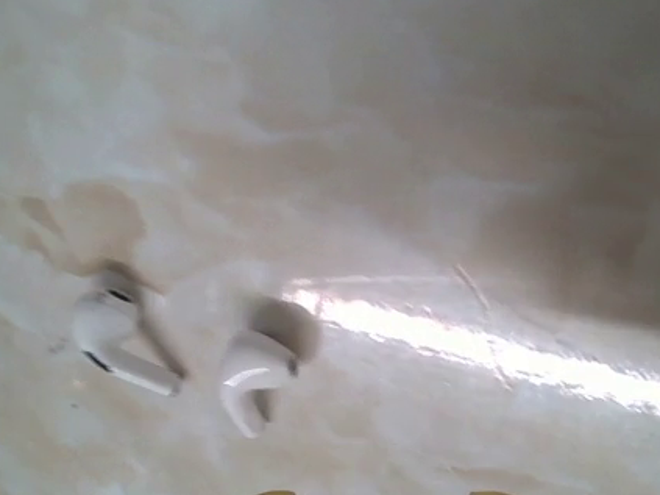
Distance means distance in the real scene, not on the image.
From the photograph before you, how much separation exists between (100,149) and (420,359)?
0.086 meters

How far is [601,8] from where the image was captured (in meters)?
0.090

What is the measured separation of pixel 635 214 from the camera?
9.8 cm

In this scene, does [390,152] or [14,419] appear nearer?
[390,152]

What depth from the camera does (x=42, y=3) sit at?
0.137m

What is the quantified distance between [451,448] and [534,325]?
1.47 inches

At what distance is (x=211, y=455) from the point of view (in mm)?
170

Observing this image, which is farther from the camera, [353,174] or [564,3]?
[353,174]

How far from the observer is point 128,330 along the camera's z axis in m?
0.158

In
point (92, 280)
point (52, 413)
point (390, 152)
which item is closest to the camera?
point (390, 152)

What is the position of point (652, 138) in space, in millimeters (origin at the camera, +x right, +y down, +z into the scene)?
(50, -17, 93)

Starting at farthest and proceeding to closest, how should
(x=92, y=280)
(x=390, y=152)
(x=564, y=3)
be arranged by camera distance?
1. (x=92, y=280)
2. (x=390, y=152)
3. (x=564, y=3)

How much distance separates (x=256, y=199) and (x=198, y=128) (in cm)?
1.9

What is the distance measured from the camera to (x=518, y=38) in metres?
0.097

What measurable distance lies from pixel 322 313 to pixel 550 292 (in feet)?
0.161

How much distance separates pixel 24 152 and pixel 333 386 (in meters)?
0.095

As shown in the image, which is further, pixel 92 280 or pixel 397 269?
pixel 92 280

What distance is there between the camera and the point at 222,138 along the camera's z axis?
13.0 cm

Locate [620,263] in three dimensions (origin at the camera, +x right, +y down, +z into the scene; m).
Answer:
(0.050, 0.003, 0.102)

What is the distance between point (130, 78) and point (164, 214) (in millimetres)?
30

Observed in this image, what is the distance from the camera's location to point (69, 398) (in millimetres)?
190

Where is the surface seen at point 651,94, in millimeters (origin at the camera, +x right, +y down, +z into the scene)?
(49, -23, 91)

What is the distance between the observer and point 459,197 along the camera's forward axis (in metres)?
0.111
